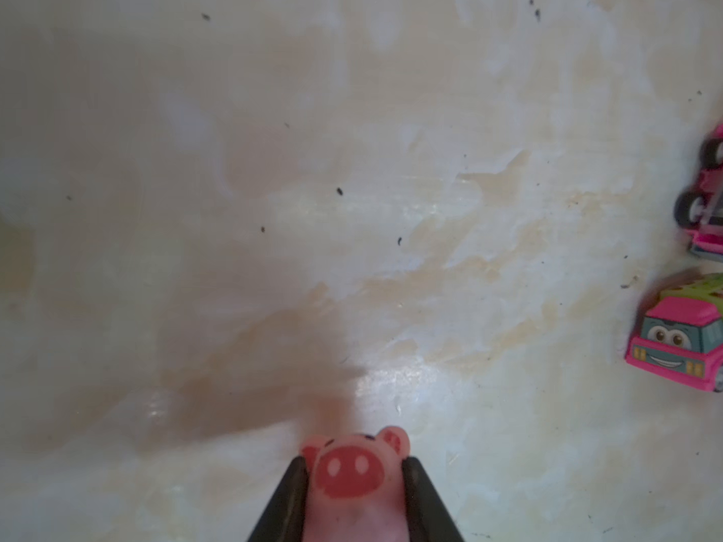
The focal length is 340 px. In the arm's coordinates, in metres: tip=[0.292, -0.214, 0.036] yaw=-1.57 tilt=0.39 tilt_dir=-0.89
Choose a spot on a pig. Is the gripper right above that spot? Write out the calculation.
Pig: at (354, 532)
Going straight down, the gripper lands at: (356, 470)
Gap right in the picture ≈ -0.007 m
Gap up in the picture ≈ 0.005 m (as if seen from straight overhead; perspective puts the point's pixel below the landing spot)
Picture right, in the arm's axes = (cos(yaw), sin(yaw)) = (cos(-1.57), sin(-1.57)) = (0.001, -1.000)
Picture up, in the arm's axes = (-sin(yaw), cos(yaw)) = (1.000, 0.001)
Move = gap right × picture right + gap up × picture up = -0.007 × (0.001, -1.000) + 0.005 × (1.000, 0.001) = (0.005, 0.007) m
New position = tip + move = (0.292, -0.214) + (0.005, 0.007) = (0.297, -0.207) m
Distance to move = √(0.005² + 0.007²) = 0.009 m
Lined up (within 0.02 m)? 0.009 < 0.02, so yes
